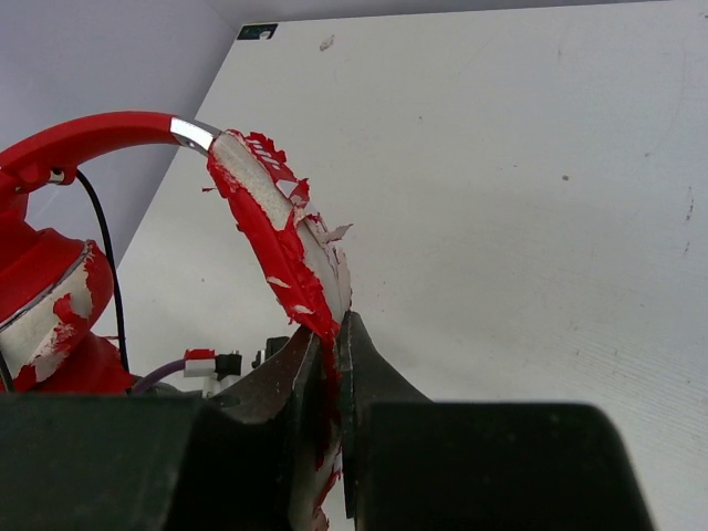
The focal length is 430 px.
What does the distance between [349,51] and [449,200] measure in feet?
1.125

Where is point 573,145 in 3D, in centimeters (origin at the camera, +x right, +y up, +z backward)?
(23.2, 13.4, -45.4)

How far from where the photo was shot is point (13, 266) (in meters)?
0.145

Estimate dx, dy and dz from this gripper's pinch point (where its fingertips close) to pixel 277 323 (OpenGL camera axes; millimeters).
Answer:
(-98, -53, -435)

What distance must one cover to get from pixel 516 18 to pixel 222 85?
55.6 centimetres

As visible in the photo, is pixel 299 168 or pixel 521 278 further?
pixel 299 168

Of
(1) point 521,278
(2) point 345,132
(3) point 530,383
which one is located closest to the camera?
(3) point 530,383

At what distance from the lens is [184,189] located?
801 millimetres

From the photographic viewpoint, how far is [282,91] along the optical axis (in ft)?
2.436

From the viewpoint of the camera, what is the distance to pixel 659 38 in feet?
1.454

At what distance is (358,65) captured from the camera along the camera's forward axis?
0.664m

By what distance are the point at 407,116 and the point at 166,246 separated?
47.9 cm

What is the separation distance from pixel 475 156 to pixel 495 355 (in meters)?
0.234

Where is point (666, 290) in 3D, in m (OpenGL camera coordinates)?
(0.271, -0.016, -0.372)

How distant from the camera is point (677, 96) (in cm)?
41.7

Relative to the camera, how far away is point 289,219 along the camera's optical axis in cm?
11.9

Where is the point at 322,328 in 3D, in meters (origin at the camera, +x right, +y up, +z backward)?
(-0.009, -0.015, -0.118)

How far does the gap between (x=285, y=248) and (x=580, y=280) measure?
37.4 cm

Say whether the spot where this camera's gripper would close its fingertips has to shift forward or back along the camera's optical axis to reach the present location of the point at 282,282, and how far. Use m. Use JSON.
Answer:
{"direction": "back", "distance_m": 0.029}

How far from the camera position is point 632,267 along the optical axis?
391 millimetres

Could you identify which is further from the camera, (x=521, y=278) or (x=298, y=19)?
(x=298, y=19)

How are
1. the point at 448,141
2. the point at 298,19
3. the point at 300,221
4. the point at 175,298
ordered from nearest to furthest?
1. the point at 300,221
2. the point at 448,141
3. the point at 175,298
4. the point at 298,19

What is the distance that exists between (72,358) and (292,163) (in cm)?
55.0

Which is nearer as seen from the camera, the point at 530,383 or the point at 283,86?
the point at 530,383

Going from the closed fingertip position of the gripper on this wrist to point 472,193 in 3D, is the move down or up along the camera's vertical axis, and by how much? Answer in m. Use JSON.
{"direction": "up", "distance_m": 0.107}

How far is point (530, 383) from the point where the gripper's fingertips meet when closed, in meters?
0.320

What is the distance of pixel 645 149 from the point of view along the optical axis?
0.416m
